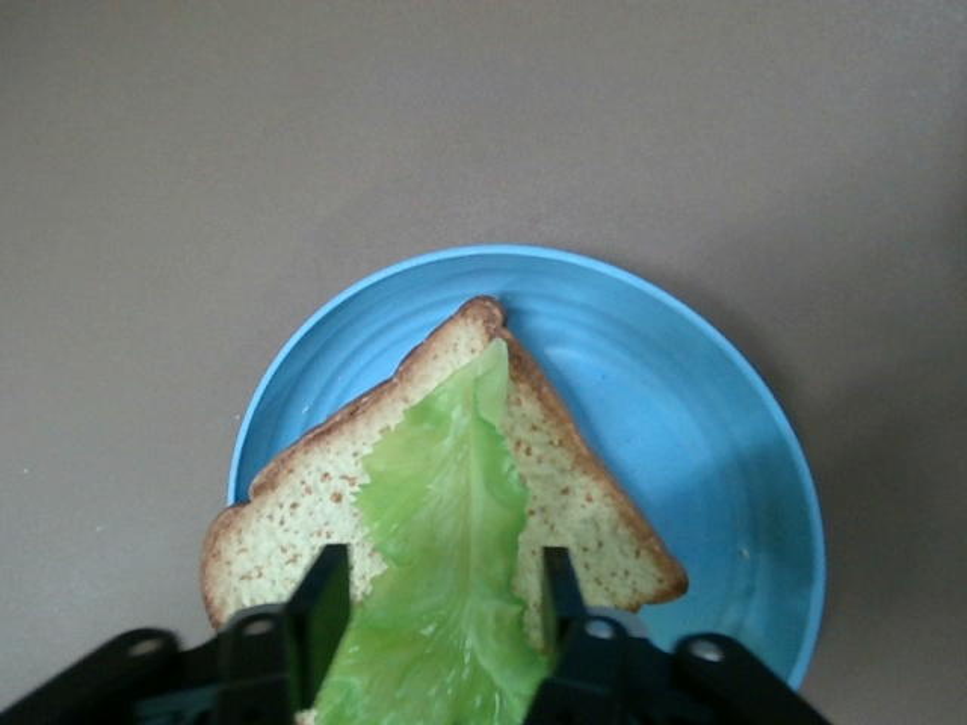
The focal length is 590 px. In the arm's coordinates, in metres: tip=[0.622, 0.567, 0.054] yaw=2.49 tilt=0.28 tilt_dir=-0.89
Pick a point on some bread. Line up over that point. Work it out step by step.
Bread: at (263, 542)
Spot straight below the gripper: (465, 557)
Offset right in the image ≈ -0.070 m
Offset up in the image ≈ -0.001 m
Image right, in the arm's axes = (cos(yaw), sin(yaw)) = (cos(2.49), sin(2.49)) = (-0.795, 0.606)
Image up, in the arm's axes = (-sin(yaw), cos(yaw)) = (-0.606, -0.795)
Move = offset right * image right + offset up * image up = -0.070 * (-0.795, 0.606) + (-0.001) * (-0.606, -0.795) = (0.056, -0.042) m
Target = tip + move = (0.622, 0.567) + (0.056, -0.042) = (0.678, 0.525) m
Length of the move = sqrt(0.056^2 + (-0.042)^2) = 0.070 m
Already lined up (within 0.02 m)? 0.070 >= 0.02, so no
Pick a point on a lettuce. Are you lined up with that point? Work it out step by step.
Lettuce: at (434, 650)
Spot straight below the gripper: (465, 557)
Offset right in the image ≈ -0.008 m
Offset up in the image ≈ -0.027 m
Image right, in the arm's axes = (cos(yaw), sin(yaw)) = (cos(2.49), sin(2.49)) = (-0.795, 0.606)
Image up, in the arm's axes = (-sin(yaw), cos(yaw)) = (-0.606, -0.795)
Move = offset right * image right + offset up * image up = -0.008 * (-0.795, 0.606) + (-0.027) * (-0.606, -0.795) = (0.023, 0.017) m
Target = tip + move = (0.622, 0.567) + (0.023, 0.017) = (0.645, 0.584) m
Length of the move = sqrt(0.023^2 + 0.017^2) = 0.029 m
Lined up (within 0.02 m)? 0.029 >= 0.02, so no
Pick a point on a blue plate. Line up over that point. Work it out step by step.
Blue plate: at (662, 396)
Spot straight below the gripper: (465, 557)
Offset right in the image ≈ 0.058 m
Offset up in the image ≈ 0.047 m
Image right, in the arm's axes = (cos(yaw), sin(yaw)) = (cos(2.49), sin(2.49)) = (-0.795, 0.606)
Image up, in the arm's axes = (-sin(yaw), cos(yaw)) = (-0.606, -0.795)
Move = offset right * image right + offset up * image up = 0.058 * (-0.795, 0.606) + 0.047 * (-0.606, -0.795) = (-0.075, -0.002) m
Target = tip + move = (0.622, 0.567) + (-0.075, -0.002) = (0.547, 0.565) m
Length of the move = sqrt((-0.075)^2 + (-0.002)^2) = 0.075 m
Already lined up (within 0.02 m)? 0.075 >= 0.02, so no
